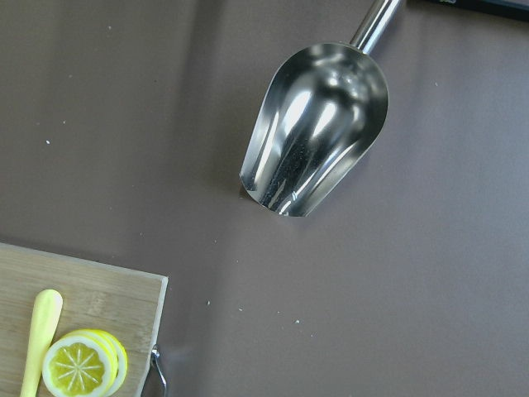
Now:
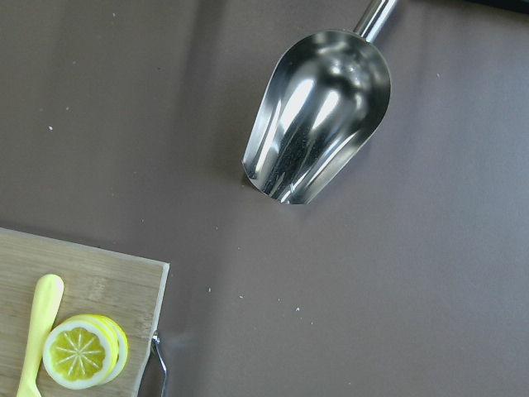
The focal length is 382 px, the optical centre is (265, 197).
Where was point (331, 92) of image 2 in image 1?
[329, 103]
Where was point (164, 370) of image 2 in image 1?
[164, 384]
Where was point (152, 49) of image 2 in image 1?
[149, 61]
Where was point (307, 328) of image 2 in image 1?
[308, 341]
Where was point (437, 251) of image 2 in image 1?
[438, 261]
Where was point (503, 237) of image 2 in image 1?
[504, 247]
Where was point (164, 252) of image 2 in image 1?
[163, 266]
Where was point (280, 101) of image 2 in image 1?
[278, 113]
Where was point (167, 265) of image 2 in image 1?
[165, 278]
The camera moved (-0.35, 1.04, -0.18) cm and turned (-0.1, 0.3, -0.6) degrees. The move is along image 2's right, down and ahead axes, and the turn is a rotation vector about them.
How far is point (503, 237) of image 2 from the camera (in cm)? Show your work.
Match in image 1: (504, 247)
Lens distortion: small
Without the rotation = (504, 247) rotated by (0.1, -0.3, 0.6) degrees = (501, 249)
Disparity in y = 249 - 237 = 12 px
Pixels from centre = 249 - 197 = 52 px
Depth = (focal length · move down - pixels from centre · move ahead) / disparity = (382 · 1.04 - 52 · (-0.18)) / 12 = (397.28 - (-9.36)) / 12 = 406.64 / 12 = 33.9 cm
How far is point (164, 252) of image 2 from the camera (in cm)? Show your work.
Match in image 1: (163, 266)
Lens distortion: small
Without the rotation = (163, 266) rotated by (0.1, -0.3, 0.6) degrees = (160, 264)
Disparity in y = 264 - 252 = 12 px
Pixels from centre = 264 - 197 = 67 px
Depth = (focal length · move down - pixels from centre · move ahead) / disparity = (382 · 1.04 - 67 · (-0.18)) / 12 = (397.28 - (-12.06)) / 12 = 409.34 / 12 = 34.1 cm
